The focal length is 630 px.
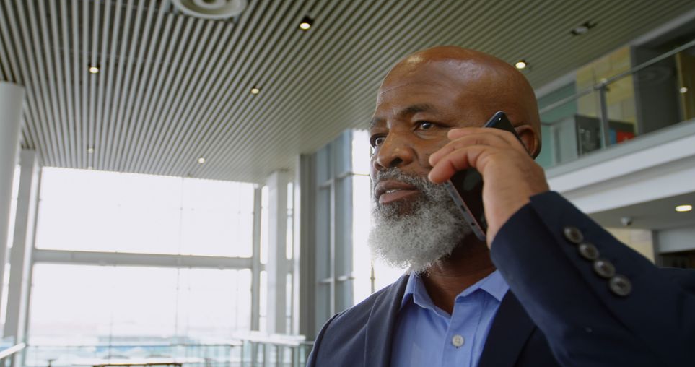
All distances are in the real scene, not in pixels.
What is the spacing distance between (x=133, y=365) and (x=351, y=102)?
5.66m

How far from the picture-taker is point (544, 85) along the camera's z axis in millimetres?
10694

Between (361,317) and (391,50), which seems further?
(391,50)

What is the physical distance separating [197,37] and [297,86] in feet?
7.22

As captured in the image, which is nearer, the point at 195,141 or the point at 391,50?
the point at 391,50

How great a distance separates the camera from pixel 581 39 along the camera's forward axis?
8835mm

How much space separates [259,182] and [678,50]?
508 inches

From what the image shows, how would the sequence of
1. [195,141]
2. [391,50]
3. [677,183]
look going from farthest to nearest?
[195,141] > [391,50] > [677,183]

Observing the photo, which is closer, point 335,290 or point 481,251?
point 481,251

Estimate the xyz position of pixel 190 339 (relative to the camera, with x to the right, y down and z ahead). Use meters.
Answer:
(-3.41, 3.40, 13.63)

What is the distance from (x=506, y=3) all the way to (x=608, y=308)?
25.0ft

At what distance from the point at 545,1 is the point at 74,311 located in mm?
15758

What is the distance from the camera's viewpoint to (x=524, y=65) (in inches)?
372

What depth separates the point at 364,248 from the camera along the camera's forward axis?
1080 millimetres

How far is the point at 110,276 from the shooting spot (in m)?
18.3

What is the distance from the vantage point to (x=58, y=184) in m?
18.1

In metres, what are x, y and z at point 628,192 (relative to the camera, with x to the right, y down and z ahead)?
(3.42, 0.11, 7.77)

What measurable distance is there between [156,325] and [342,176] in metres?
8.49

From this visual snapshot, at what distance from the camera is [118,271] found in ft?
60.5

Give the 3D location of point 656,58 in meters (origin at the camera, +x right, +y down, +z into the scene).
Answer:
(3.67, -1.49, 7.60)

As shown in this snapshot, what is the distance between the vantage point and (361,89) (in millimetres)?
10544

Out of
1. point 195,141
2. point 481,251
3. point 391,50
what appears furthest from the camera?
point 195,141

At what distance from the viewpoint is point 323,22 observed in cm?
799
